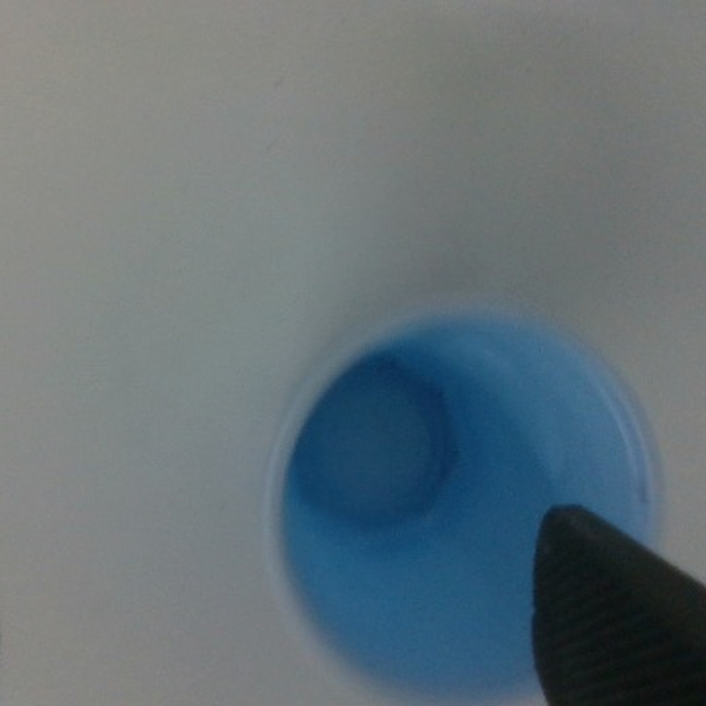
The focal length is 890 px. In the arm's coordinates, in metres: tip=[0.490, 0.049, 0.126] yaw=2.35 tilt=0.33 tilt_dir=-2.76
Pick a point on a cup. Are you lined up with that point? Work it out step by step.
Cup: pixel (465, 499)
Going straight down, the gripper lands at: (193, 444)
Offset right in the image ≈ 0.073 m
Offset up in the image ≈ -0.017 m
Image right, in the arm's axes = (cos(yaw), sin(yaw)) = (cos(2.35), sin(2.35)) = (-0.703, 0.711)
Image up, in the arm's axes = (-sin(yaw), cos(yaw)) = (-0.711, -0.703)
Move = offset right * image right + offset up * image up = 0.073 * (-0.703, 0.711) + (-0.017) * (-0.711, -0.703) = (-0.039, 0.064) m
Target = tip + move = (0.490, 0.049) + (-0.039, 0.064) = (0.451, 0.113) m
Distance to move = sqrt((-0.039)^2 + 0.064^2) = 0.075 m
Lined up (within 0.02 m)? 0.075 >= 0.02, so no
